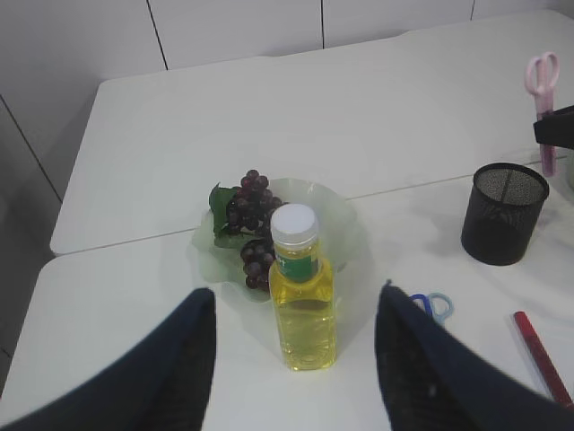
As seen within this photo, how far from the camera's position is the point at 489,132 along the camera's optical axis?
780mm

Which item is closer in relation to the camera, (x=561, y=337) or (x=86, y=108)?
(x=561, y=337)

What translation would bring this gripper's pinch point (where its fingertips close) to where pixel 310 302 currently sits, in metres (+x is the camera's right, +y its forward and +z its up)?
(0.019, 0.282, -0.060)

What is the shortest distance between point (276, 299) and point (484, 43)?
917mm

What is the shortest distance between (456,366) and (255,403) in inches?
16.82

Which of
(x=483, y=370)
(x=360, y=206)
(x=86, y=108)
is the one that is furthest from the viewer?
(x=86, y=108)

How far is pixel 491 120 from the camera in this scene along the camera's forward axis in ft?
2.640

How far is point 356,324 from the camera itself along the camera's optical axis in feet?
1.699

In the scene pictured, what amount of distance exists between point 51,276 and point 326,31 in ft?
2.747

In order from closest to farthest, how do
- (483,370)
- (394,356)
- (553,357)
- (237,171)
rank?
(483,370) < (394,356) < (553,357) < (237,171)

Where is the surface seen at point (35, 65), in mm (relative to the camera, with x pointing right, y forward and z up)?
(-587, 1036, 315)

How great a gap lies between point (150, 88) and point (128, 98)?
57 mm

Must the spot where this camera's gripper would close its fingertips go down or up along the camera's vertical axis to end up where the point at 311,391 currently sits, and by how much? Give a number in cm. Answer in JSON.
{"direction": "down", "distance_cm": 16.7}

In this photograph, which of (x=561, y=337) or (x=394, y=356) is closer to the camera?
(x=394, y=356)

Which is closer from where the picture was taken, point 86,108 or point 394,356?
point 394,356

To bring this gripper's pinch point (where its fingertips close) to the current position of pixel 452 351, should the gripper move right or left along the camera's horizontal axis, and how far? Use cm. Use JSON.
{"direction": "right", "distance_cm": 2.9}

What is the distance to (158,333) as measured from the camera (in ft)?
0.304

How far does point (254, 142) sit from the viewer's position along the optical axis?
2.704 feet

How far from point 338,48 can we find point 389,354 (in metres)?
1.084

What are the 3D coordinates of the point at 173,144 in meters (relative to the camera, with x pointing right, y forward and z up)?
(-0.218, 0.843, 0.109)

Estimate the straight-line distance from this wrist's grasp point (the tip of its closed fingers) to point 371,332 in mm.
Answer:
418

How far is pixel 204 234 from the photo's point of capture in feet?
1.917

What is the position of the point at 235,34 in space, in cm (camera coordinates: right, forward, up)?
(-12.6, 107.0, 40.2)

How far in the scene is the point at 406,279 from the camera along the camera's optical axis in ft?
1.839

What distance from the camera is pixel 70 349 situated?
530mm

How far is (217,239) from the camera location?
579 millimetres

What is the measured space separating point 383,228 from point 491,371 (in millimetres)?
560
